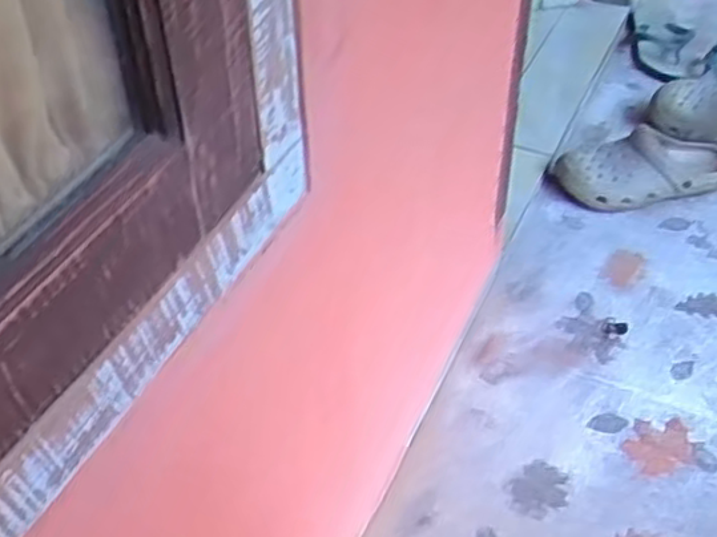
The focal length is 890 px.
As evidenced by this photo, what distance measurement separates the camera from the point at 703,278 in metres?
1.196

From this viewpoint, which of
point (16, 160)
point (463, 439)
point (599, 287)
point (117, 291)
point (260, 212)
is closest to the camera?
point (16, 160)

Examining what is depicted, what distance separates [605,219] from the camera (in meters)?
1.270

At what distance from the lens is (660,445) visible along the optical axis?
40.98 inches

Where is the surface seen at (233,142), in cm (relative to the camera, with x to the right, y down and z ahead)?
(-6.7, -6.7, 47.6)

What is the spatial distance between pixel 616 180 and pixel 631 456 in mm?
423

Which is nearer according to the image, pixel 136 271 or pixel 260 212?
pixel 136 271

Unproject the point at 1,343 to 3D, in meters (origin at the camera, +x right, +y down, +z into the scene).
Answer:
(-0.145, 0.031, 0.362)

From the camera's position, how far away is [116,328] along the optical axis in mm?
431

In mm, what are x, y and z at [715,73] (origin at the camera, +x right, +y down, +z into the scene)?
(556, -304, 1400)

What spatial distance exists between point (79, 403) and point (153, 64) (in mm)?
162

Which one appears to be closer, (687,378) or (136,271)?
(136,271)

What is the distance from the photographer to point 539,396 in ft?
3.621

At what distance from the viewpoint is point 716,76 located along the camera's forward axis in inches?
54.88

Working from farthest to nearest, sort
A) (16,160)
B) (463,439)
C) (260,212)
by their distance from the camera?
(463,439)
(260,212)
(16,160)

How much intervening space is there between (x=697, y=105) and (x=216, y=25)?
3.653ft

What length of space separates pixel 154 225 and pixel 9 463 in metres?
0.126

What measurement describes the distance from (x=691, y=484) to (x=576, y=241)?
382 mm

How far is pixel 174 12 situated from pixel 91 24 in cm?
3.7

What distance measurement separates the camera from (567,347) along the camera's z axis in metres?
1.145

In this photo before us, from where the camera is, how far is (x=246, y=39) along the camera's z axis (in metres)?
0.449

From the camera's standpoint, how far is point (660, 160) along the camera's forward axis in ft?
4.166

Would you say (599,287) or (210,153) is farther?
(599,287)
